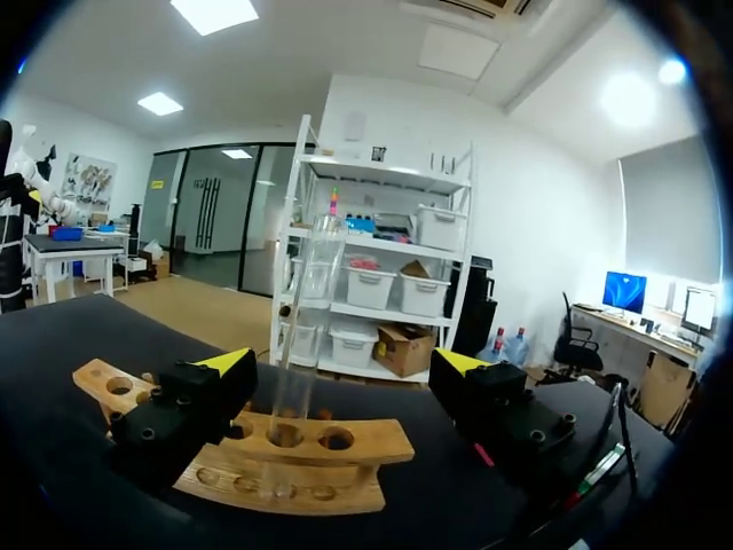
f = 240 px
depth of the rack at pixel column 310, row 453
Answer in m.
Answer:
0.102 metres.
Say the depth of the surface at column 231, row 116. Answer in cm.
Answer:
274.5 centimetres.
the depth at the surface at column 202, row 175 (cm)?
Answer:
315.7 centimetres.
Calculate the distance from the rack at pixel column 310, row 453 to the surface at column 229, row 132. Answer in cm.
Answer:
411.0 centimetres.
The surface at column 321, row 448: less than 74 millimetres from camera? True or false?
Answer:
False.
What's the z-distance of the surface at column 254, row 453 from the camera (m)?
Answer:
0.094 metres.
